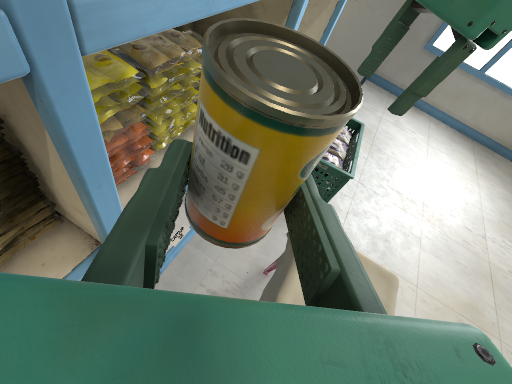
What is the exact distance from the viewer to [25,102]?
217mm

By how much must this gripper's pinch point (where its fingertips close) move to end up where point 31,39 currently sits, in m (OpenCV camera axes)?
(-0.136, -0.082, 0.017)

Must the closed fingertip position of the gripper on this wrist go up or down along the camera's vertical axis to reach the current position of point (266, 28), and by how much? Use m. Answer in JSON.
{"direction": "up", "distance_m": 0.044}

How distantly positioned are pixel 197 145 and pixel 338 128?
0.050m

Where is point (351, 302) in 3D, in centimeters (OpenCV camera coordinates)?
(2.8, 3.2, 7.3)

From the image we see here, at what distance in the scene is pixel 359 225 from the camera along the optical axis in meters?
1.336

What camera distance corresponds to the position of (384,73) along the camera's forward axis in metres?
2.374

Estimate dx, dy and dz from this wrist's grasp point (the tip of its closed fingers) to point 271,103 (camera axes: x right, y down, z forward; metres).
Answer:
(0.013, -0.005, -0.083)

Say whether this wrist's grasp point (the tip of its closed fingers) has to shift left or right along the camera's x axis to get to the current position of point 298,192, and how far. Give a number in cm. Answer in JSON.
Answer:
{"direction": "right", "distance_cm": 3.0}

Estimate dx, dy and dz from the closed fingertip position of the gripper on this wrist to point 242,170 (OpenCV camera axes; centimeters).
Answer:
(0.5, 0.9, -6.2)

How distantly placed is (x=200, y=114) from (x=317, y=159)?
0.042 m

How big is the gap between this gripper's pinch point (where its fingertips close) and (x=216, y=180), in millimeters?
54

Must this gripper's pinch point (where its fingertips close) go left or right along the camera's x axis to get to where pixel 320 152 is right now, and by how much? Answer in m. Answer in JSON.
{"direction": "right", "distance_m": 0.030}

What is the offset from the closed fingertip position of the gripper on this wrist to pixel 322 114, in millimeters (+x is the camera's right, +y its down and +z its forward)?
(28, -6, -74)

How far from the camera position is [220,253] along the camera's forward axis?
1030 mm

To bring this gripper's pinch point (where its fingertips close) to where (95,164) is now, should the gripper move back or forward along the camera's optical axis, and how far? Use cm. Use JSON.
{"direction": "forward", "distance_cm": 13.0}

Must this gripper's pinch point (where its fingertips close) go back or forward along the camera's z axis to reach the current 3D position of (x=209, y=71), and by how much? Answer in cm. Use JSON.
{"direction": "back", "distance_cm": 7.5}

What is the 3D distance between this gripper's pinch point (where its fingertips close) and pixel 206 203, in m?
0.045

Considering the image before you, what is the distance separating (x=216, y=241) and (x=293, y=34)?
97 millimetres

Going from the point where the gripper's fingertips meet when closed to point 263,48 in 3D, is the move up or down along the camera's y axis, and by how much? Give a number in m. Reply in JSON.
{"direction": "up", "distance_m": 0.032}
